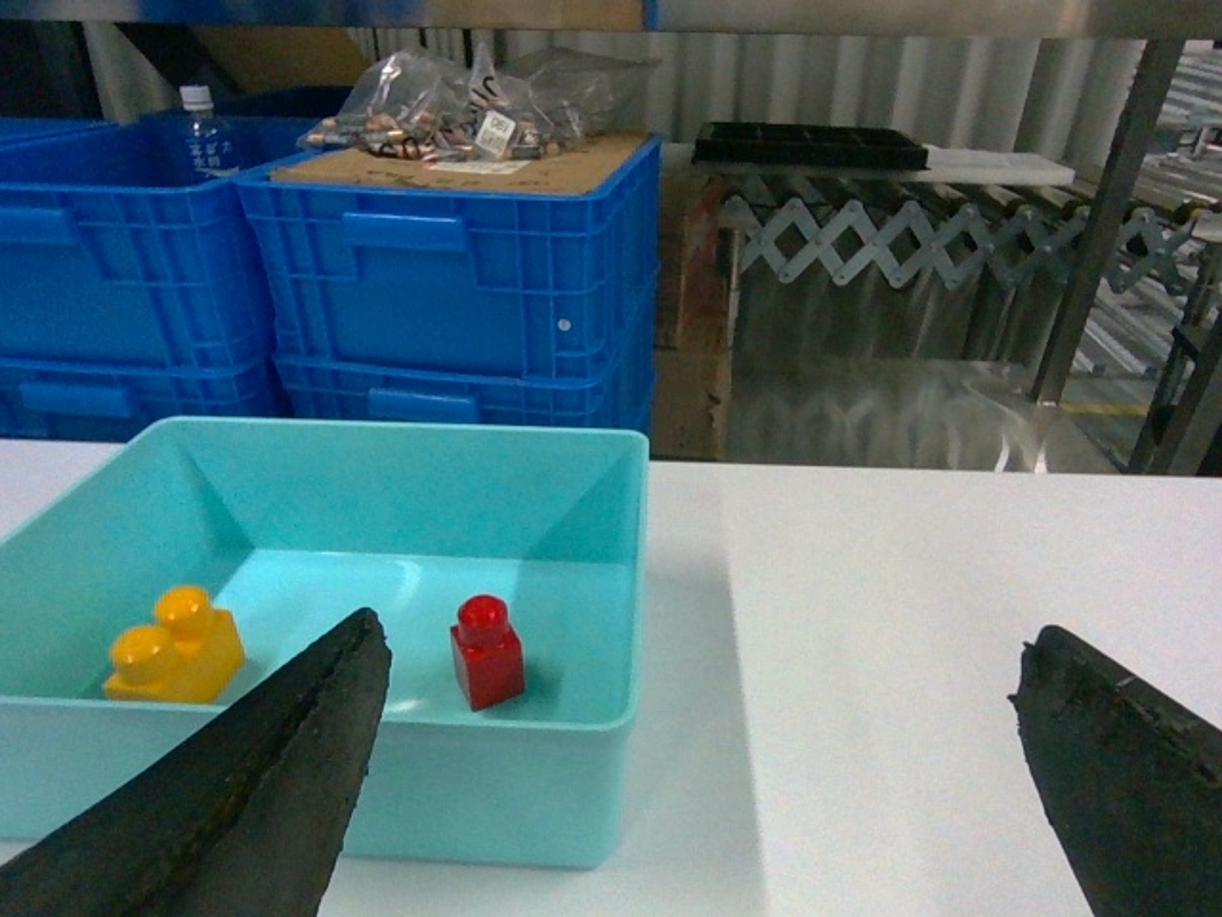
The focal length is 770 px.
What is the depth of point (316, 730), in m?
0.080
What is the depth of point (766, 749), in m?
0.400
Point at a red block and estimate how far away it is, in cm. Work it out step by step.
Position in the image: (487, 652)
Endpoints: (455, 661), (518, 638)
Size in pixels = sqrt((518 - 455)^2 + (661 - 638)^2) = 67 px
Real size ≈ 3.4 cm
Depth = focal length * real size / size in pixels = 770 * 3.4 / 67 = 39.1 cm
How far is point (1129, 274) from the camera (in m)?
1.456
